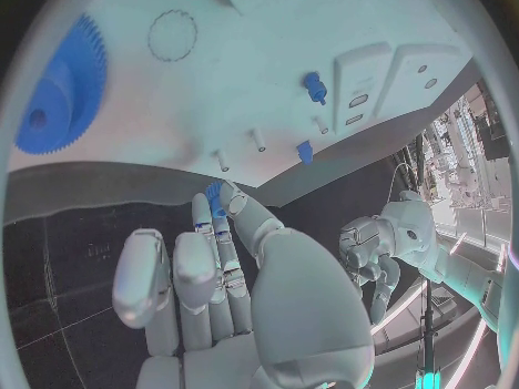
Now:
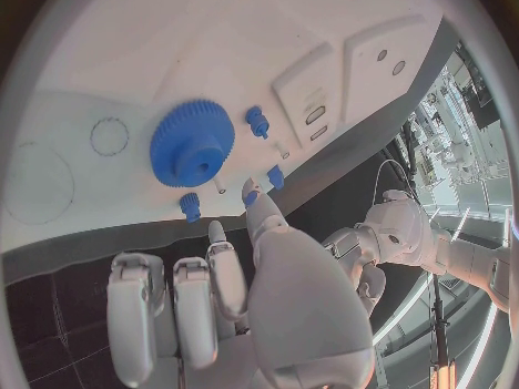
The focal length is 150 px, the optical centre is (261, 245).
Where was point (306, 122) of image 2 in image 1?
[349, 105]
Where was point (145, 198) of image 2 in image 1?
[180, 135]
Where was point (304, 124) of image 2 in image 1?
[347, 106]
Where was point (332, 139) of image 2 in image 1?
[359, 130]
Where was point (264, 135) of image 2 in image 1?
[322, 101]
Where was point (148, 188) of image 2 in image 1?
[187, 122]
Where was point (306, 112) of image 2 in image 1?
[353, 95]
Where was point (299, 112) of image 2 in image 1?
[348, 93]
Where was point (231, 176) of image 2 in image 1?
[268, 138]
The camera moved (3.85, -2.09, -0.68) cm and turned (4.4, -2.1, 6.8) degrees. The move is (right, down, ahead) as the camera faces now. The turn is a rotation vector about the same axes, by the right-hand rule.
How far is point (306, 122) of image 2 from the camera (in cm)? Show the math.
Match in image 1: (349, 105)
Lens distortion: too large to triangulate
Estimated depth ≈ 13.0 cm
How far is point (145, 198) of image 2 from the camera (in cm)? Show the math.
Match in image 1: (180, 135)
Lens distortion: too large to triangulate
Estimated depth ≈ 11.2 cm
